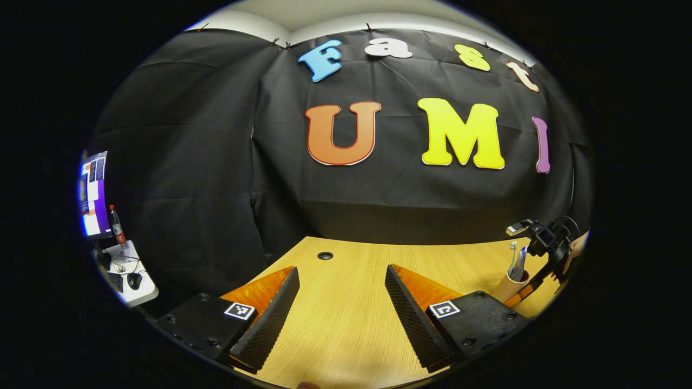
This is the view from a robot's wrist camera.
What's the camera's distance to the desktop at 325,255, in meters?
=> 0.556 meters
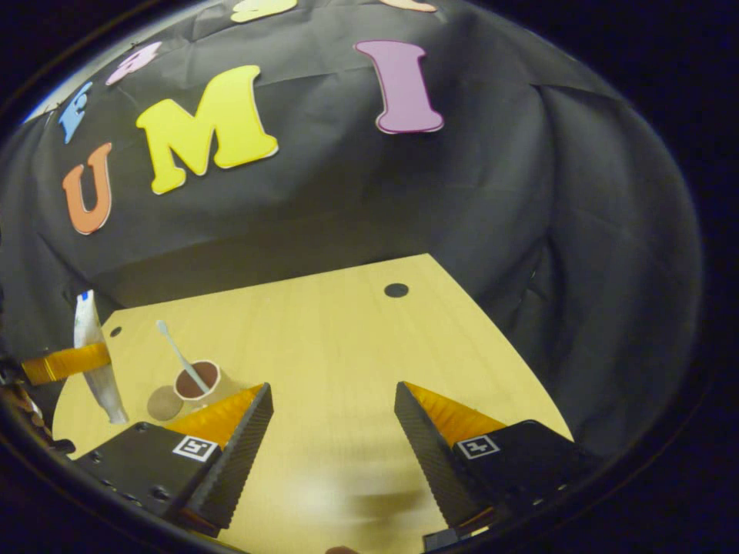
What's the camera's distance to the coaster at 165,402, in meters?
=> 0.257 meters
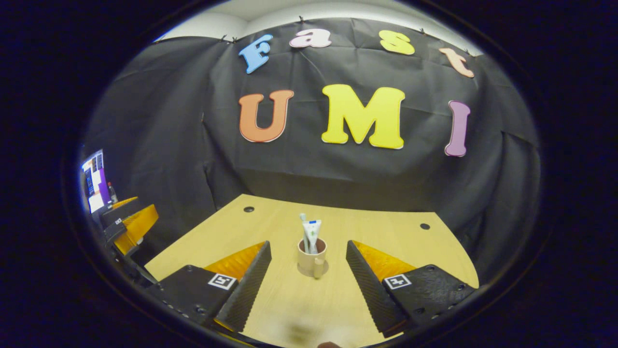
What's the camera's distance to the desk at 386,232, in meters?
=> 0.546 meters
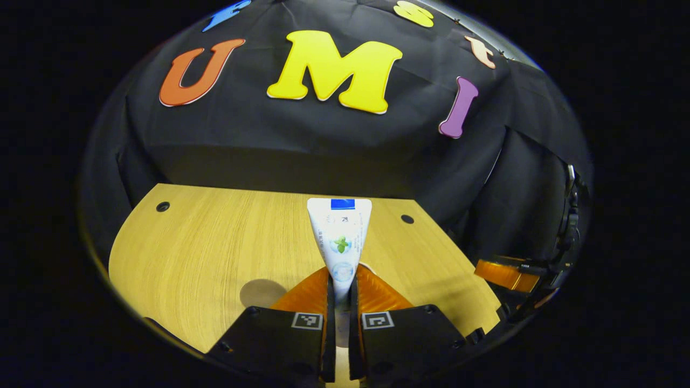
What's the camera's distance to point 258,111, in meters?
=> 0.397 meters
